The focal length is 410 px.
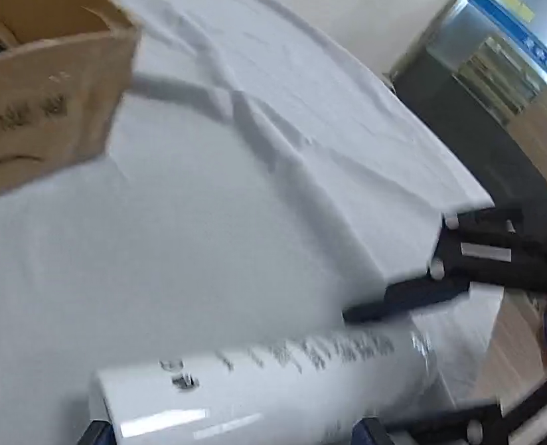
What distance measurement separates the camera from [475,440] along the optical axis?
146 mm

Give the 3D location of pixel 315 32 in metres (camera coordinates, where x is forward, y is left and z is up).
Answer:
(0.546, -0.064, 0.278)

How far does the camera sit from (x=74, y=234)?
0.165m

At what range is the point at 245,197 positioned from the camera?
23.1 cm

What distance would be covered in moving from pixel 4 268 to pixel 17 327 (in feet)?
0.090

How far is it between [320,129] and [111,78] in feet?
0.661

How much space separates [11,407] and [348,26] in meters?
1.674

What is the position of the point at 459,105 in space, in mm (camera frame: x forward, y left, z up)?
(2236, -1115, 756)

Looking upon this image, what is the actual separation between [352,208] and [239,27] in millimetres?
279

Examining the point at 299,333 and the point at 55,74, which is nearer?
the point at 55,74

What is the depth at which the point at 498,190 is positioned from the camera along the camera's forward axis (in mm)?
2227

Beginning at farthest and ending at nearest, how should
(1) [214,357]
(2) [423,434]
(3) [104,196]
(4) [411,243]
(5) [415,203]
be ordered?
(5) [415,203] > (4) [411,243] > (3) [104,196] > (2) [423,434] > (1) [214,357]

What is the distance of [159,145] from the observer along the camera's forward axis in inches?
8.91

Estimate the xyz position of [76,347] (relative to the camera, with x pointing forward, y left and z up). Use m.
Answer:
(0.132, 0.072, -0.044)

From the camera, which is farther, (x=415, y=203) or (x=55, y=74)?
(x=415, y=203)

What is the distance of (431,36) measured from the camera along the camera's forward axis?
217.2 cm

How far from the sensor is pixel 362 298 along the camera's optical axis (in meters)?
0.224

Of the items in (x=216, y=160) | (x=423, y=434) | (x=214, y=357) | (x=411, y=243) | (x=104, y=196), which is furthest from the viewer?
(x=411, y=243)

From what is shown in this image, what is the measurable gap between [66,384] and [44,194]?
0.092 meters

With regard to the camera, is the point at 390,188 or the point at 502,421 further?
the point at 390,188

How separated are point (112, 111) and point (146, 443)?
144 mm

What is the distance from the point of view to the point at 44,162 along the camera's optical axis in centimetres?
15.9

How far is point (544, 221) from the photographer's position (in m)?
0.158
